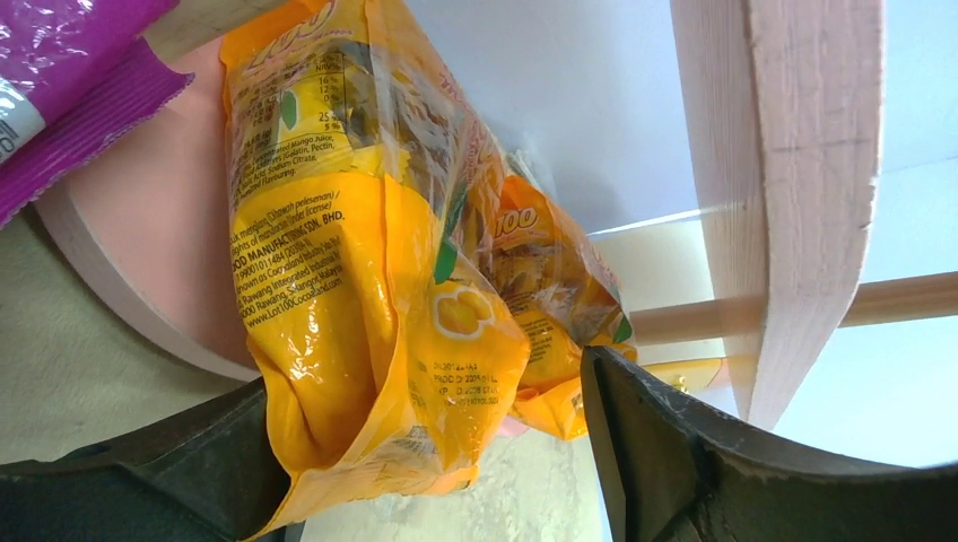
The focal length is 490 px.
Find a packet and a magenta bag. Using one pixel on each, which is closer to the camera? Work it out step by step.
Packet: at (554, 279), depth ≈ 29.8 cm
Magenta bag: at (88, 84), depth ≈ 9.9 cm
Depths: 9.9 < 29.8
Answer: magenta bag
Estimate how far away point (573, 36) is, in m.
0.46
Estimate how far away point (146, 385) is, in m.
0.15
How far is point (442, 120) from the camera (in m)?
0.16
